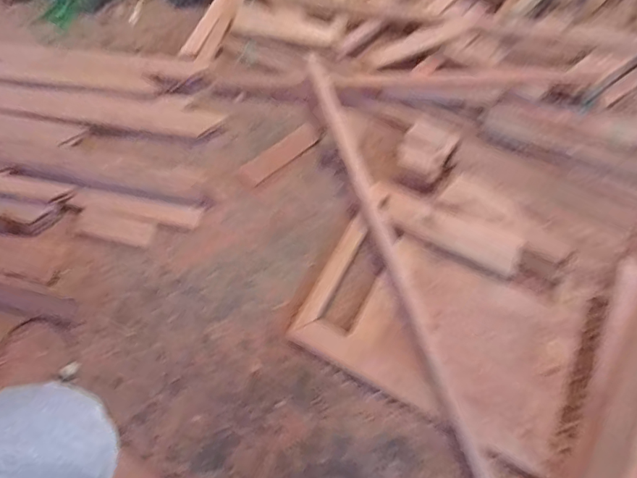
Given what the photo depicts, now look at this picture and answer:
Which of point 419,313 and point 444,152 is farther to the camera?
point 444,152

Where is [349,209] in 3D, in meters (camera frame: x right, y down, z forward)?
(0.118, -0.112, 1.821)

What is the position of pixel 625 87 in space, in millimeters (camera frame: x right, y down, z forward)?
(1413, -696, 2286)

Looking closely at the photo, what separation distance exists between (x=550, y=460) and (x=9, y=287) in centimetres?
182.2

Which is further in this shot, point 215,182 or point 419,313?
point 215,182

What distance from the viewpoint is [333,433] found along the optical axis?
1430mm

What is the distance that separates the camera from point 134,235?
165.9 cm

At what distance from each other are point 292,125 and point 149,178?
0.643m

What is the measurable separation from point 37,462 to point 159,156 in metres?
1.704

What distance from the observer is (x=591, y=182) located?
200.8 centimetres

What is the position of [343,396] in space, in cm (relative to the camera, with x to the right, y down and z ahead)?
(7.8, 50.7, 147.7)

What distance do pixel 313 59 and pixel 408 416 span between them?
1520 millimetres

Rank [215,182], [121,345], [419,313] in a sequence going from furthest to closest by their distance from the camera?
[215,182], [419,313], [121,345]

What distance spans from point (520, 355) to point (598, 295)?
413 mm

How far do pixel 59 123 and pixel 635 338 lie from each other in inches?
88.90

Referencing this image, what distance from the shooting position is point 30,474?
241mm

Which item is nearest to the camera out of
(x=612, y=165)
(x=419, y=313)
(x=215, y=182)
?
(x=419, y=313)

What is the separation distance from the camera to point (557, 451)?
1462 millimetres

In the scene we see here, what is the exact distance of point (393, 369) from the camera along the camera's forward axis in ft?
5.039

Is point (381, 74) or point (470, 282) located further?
point (381, 74)

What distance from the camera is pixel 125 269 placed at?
159.7cm

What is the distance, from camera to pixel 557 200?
6.481ft

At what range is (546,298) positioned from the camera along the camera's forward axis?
1.771 m
